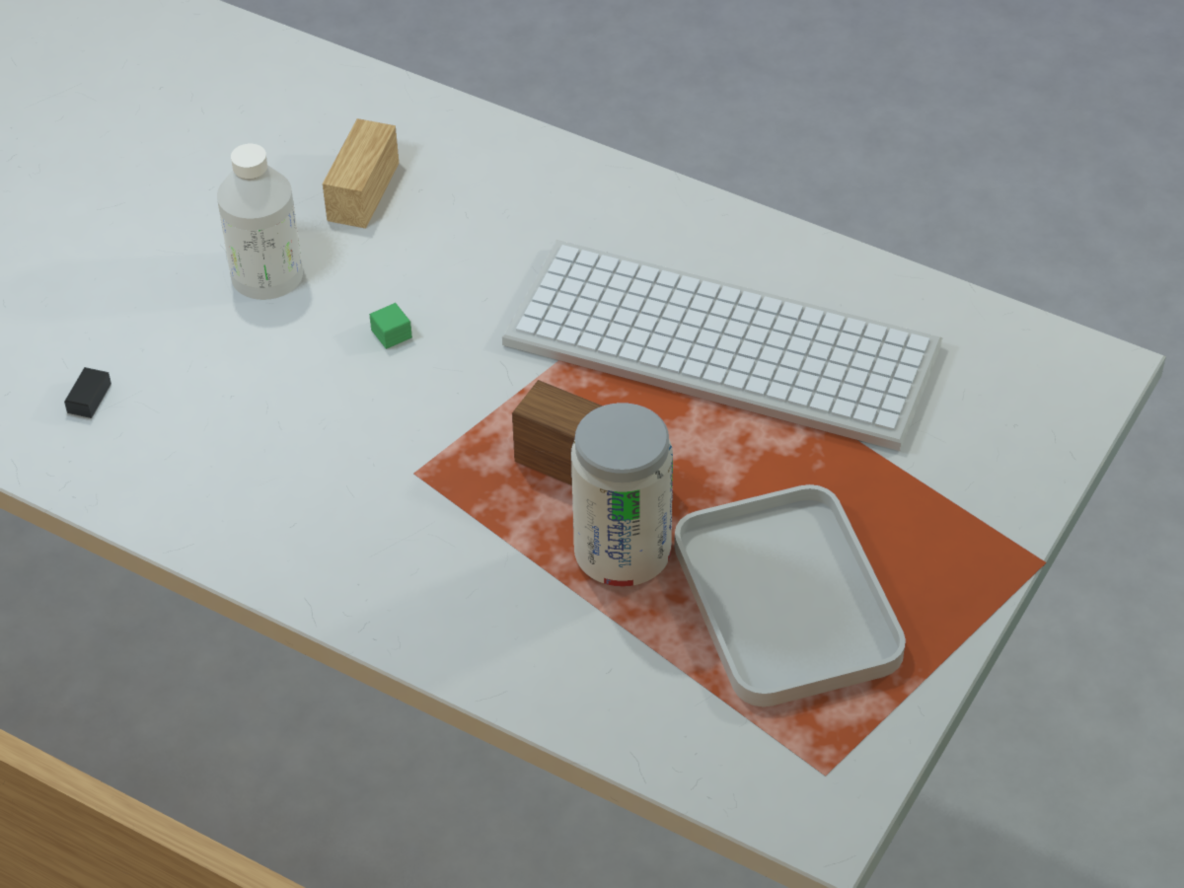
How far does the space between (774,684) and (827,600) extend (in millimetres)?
93

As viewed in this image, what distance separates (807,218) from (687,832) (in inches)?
65.91

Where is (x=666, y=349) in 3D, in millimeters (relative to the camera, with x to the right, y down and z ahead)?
(64, -81, 2110)

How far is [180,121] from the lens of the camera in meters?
2.336

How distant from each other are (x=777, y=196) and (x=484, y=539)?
1.512 meters

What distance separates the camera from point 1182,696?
9.293 ft

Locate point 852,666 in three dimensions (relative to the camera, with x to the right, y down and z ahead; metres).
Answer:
(0.202, 0.172, 1.897)

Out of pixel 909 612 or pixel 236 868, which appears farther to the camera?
pixel 909 612

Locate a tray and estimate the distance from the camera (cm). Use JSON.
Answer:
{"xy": [788, 595], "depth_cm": 194.4}

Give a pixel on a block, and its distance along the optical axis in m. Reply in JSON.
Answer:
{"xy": [360, 173], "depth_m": 2.217}

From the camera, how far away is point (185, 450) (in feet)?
6.755

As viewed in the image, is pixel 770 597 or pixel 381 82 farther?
pixel 381 82

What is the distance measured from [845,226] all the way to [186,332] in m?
1.413

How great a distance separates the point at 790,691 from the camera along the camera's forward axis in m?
1.869

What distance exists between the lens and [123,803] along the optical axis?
1640mm

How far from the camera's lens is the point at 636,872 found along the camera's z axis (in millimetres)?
2686

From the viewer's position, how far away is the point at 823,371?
2090 millimetres

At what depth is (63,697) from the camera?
2852 millimetres

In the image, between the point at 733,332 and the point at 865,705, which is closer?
the point at 865,705
